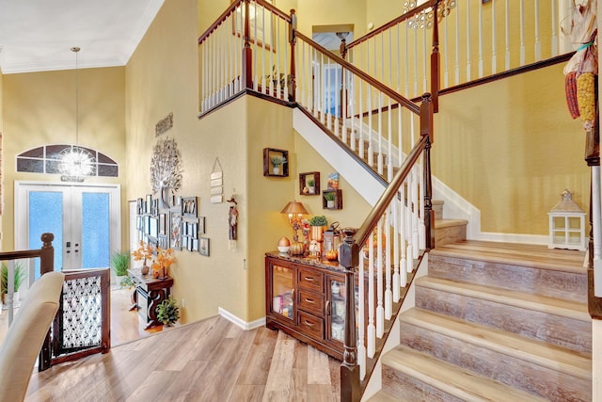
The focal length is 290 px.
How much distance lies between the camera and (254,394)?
6.86ft

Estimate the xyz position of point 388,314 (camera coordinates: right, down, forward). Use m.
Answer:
(0.57, 0.74, 1.88)

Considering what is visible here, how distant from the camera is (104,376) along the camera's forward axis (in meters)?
2.32

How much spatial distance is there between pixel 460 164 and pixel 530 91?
0.86 m

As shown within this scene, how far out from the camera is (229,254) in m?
3.47

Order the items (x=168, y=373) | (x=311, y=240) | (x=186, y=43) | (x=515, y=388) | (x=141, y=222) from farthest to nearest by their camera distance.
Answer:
(x=141, y=222), (x=186, y=43), (x=311, y=240), (x=168, y=373), (x=515, y=388)

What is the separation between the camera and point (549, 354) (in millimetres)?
1461

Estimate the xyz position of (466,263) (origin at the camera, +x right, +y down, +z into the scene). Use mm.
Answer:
(1173, 441, 2066)

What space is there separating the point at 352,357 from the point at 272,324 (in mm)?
1696

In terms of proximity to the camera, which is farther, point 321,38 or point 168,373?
point 321,38

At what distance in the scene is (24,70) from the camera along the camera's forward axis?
5867 mm

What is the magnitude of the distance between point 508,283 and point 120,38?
792cm

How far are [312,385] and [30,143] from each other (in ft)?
23.7

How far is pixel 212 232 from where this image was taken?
3859mm

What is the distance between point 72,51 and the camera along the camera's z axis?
5.87m

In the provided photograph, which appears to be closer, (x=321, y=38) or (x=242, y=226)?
(x=242, y=226)

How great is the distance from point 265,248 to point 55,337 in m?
2.00

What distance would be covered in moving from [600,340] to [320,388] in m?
1.68

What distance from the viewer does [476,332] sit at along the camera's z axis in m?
1.71

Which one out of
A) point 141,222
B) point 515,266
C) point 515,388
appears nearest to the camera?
point 515,388

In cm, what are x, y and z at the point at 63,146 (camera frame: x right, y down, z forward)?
(-515, -118, 630)

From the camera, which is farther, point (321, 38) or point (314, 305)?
point (321, 38)

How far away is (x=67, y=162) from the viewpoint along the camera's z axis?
6105mm
